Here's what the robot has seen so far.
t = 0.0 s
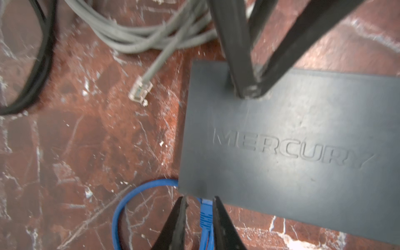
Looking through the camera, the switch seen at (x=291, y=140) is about 4 inches away.
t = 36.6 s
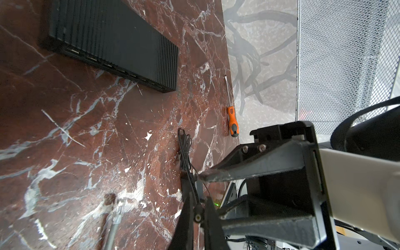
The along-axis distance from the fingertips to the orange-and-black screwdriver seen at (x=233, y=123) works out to 14 inches.
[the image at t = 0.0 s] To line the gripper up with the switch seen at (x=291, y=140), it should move 3 inches right and 1 inch up.
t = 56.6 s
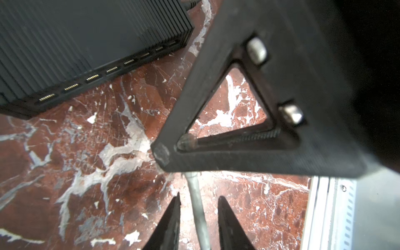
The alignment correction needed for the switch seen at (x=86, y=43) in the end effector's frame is 3 inches left and 4 inches up.
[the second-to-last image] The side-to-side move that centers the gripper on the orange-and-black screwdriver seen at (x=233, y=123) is 5 inches right.
